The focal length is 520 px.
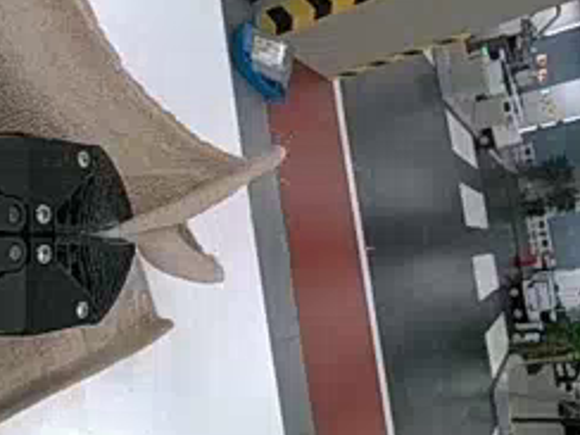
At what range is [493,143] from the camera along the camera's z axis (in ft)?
28.944

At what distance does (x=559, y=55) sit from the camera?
12.280m

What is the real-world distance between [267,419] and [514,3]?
2.465 meters

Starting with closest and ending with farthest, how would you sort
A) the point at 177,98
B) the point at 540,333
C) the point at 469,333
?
the point at 177,98, the point at 469,333, the point at 540,333

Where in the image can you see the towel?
[34, 53]

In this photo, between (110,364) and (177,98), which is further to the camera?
(177,98)

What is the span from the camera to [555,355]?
25.030ft

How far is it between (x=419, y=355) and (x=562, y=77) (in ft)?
37.049

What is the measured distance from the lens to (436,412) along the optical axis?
3.857m

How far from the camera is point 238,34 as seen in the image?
2093 mm

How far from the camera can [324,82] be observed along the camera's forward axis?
3027 mm

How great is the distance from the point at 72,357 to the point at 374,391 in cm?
277.8

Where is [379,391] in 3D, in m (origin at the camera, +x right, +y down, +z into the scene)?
(0.514, 0.999, 2.925)

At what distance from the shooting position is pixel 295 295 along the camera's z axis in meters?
2.267

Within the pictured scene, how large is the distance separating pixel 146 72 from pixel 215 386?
24.3 cm

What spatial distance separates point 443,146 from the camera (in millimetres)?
6160

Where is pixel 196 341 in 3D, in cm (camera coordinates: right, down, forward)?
(-7.0, 9.2, 38.5)

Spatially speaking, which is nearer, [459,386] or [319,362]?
[319,362]
